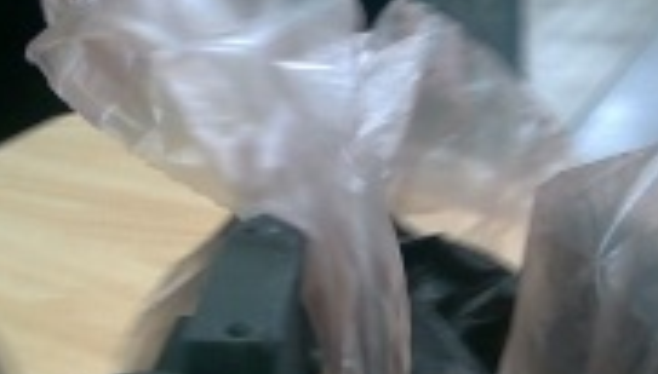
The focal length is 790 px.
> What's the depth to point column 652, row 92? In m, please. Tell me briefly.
The scene depth at point column 652, row 92 is 2.08 m.
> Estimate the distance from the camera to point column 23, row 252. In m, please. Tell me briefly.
Point column 23, row 252 is at a depth of 0.45 m.
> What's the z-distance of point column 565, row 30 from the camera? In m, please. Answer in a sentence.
The camera is separated from point column 565, row 30 by 2.58 m.
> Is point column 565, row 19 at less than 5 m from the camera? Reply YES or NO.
YES.
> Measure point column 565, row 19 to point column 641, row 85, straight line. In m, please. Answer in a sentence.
The Euclidean distance from point column 565, row 19 to point column 641, row 85 measures 0.61 m.
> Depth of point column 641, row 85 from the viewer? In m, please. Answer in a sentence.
Point column 641, row 85 has a depth from the camera of 2.14 m.
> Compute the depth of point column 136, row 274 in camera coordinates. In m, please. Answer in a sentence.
Looking through the camera, point column 136, row 274 is about 0.42 m away.
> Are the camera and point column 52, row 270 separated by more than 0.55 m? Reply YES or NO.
NO.
